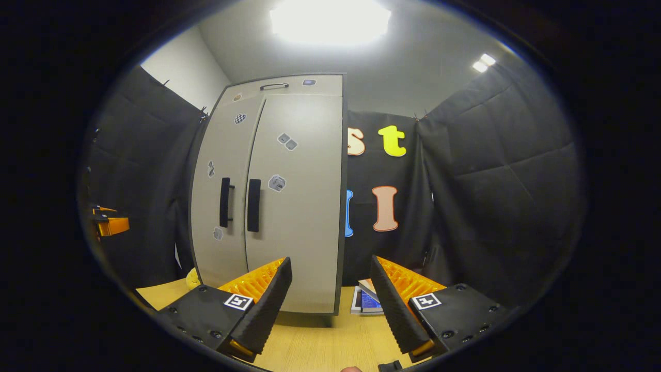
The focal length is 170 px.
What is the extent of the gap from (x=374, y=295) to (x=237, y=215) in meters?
0.629

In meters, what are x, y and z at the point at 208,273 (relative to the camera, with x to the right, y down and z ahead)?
(-0.447, 0.344, 0.389)

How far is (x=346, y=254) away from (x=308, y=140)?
774 mm

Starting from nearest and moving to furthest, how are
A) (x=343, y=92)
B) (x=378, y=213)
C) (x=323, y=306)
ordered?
(x=323, y=306)
(x=343, y=92)
(x=378, y=213)

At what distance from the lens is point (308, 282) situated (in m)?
0.391

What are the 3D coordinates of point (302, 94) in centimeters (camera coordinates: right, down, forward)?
(-10.4, -37.6, 48.0)

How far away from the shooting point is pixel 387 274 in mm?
108

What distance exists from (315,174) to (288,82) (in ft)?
1.501

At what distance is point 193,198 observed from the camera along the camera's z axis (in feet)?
1.346

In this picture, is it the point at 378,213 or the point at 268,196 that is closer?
the point at 268,196

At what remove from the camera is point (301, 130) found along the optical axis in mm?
455

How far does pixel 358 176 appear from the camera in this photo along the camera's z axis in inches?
39.45

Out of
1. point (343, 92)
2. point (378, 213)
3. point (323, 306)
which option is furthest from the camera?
point (378, 213)

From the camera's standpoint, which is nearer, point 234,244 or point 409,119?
point 234,244

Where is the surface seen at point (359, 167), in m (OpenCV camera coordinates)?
(0.170, -0.157, 1.016)

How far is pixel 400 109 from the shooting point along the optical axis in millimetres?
1135

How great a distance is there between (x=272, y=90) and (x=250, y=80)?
17.4cm

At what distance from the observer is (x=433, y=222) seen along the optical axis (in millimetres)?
905

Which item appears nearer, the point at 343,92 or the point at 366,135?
the point at 343,92

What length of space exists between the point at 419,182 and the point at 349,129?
0.626 m

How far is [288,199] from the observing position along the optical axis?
42.4 cm

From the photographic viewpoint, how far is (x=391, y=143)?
3.496ft

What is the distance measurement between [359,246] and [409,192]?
516 mm
